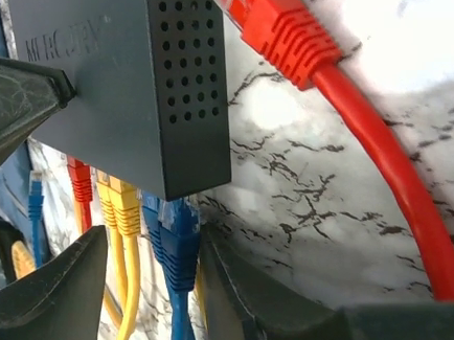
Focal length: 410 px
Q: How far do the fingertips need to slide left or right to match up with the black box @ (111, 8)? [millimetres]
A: 11 to the left
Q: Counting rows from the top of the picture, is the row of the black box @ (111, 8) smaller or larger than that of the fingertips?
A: smaller
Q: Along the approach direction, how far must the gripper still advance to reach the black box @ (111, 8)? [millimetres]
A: 36
